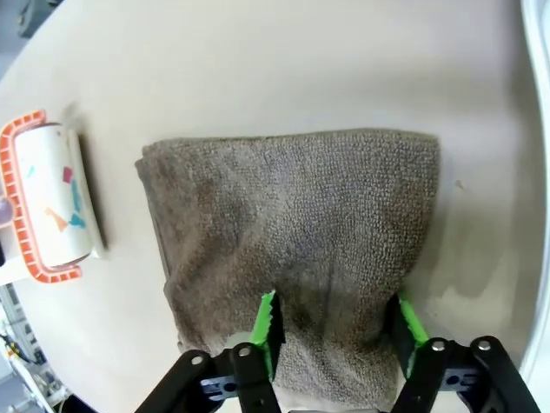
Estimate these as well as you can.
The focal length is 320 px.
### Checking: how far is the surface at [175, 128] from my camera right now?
Around 174 mm.

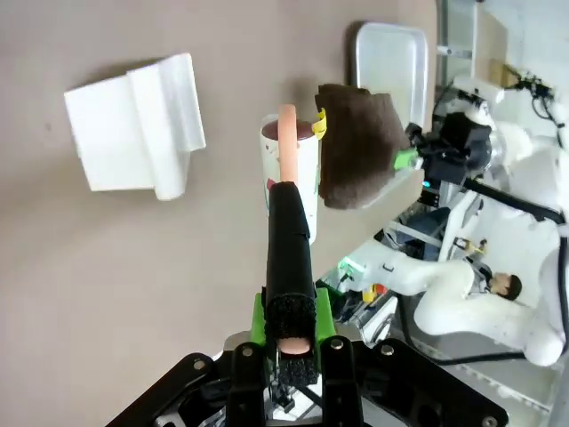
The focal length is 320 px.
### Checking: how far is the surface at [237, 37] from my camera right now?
Around 336 mm.

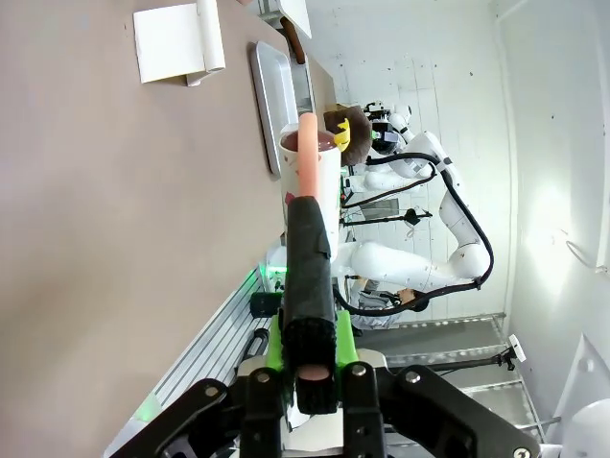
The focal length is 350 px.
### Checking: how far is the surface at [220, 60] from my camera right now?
Around 405 mm.

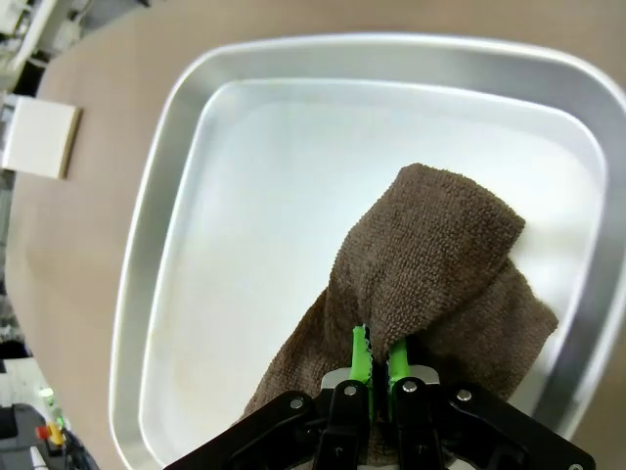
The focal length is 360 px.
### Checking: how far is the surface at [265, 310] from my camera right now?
Around 206 mm.

